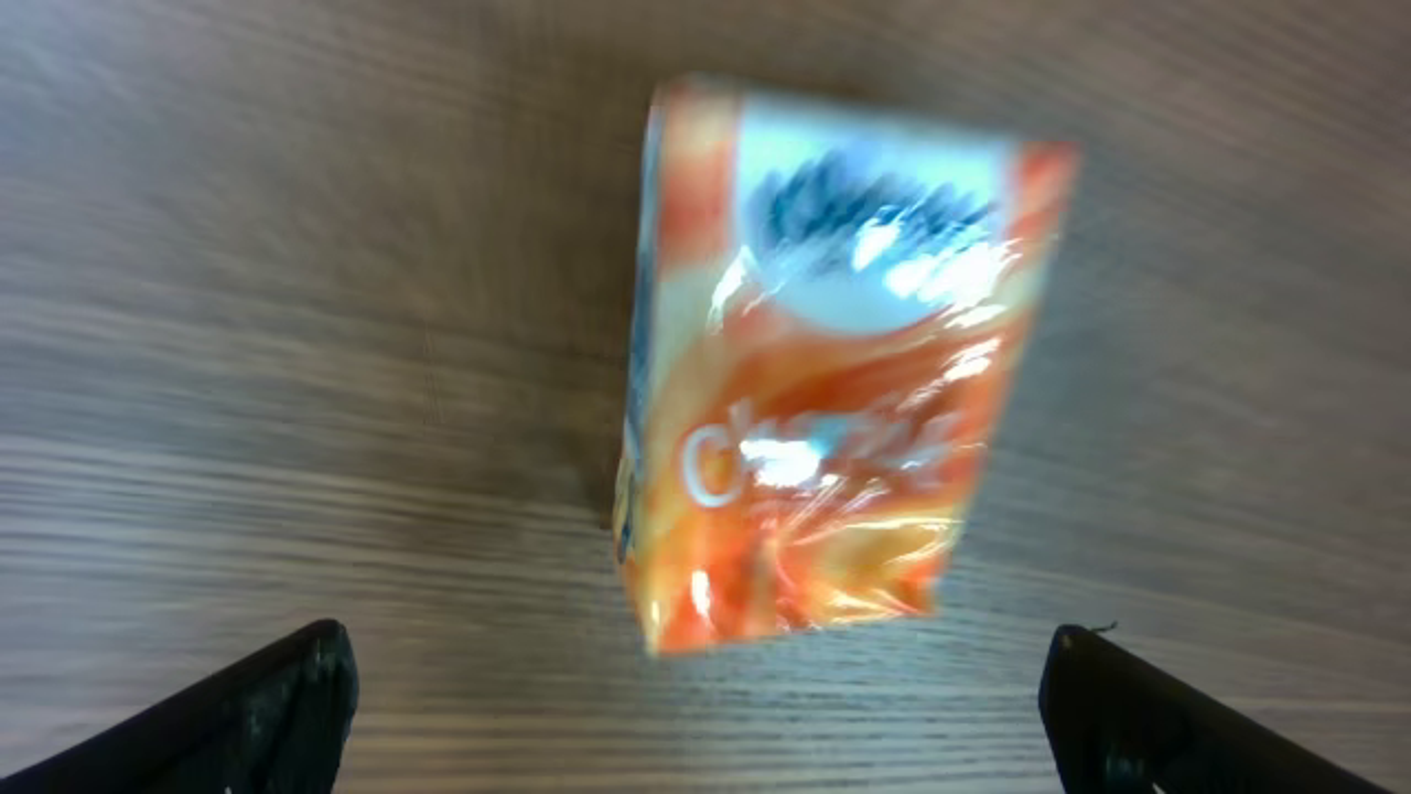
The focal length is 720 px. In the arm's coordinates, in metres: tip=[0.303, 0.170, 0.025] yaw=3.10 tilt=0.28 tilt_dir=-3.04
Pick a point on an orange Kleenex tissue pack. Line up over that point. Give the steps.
Orange Kleenex tissue pack: at (849, 228)
Going straight down, the gripper lands at: (687, 632)
Error right in the image ≈ 0.021 m
Error up in the image ≈ 0.055 m
Image right, in the arm's axes = (cos(yaw), sin(yaw)) = (cos(3.10), sin(3.10)) = (-0.999, 0.042)
Image up, in the arm's axes = (-sin(yaw), cos(yaw)) = (-0.042, -0.999)
Move = error right · image right + error up · image up = 0.021 · (-0.999, 0.042) + 0.055 · (-0.042, -0.999) = (-0.023, -0.054) m
New position = tip + move = (0.303, 0.170) + (-0.023, -0.054) = (0.280, 0.116) m
Length of the move = √((-0.023)² + (-0.054)²) = 0.059 m
Lined up to begin with (within 0.02 m)? 0.059 ≥ 0.02, so no
